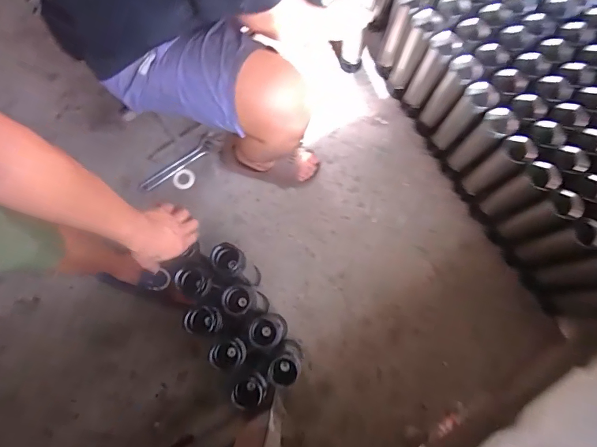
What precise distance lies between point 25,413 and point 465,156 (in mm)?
1359

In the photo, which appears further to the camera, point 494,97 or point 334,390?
point 334,390

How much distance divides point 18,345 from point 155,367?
385 millimetres

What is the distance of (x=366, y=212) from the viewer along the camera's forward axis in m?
1.159

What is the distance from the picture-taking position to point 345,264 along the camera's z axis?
1.106m

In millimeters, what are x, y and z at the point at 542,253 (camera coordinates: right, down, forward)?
(619, 75, 994)

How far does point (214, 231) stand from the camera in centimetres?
113.3

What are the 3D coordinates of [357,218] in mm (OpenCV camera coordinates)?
(174, -14, 1152)

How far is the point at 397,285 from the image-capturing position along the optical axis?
1.086m

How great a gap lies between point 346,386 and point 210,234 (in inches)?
21.92

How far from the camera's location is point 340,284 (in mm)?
1092

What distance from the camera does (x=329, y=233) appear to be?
1.136 metres

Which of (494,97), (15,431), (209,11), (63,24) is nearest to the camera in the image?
(209,11)

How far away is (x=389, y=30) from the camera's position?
111.4 cm

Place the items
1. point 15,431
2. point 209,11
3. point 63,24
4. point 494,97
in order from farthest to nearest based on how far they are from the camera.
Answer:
point 15,431 > point 494,97 > point 63,24 > point 209,11

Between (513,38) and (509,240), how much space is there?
51.6 centimetres

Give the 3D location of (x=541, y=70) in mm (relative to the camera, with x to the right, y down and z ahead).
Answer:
(581, -366, 937)

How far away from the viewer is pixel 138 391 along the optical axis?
105.0cm

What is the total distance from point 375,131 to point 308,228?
0.375 metres

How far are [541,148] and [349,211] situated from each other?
1.653ft

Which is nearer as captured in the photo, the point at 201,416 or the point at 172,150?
the point at 201,416

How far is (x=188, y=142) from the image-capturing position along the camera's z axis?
1.177 metres
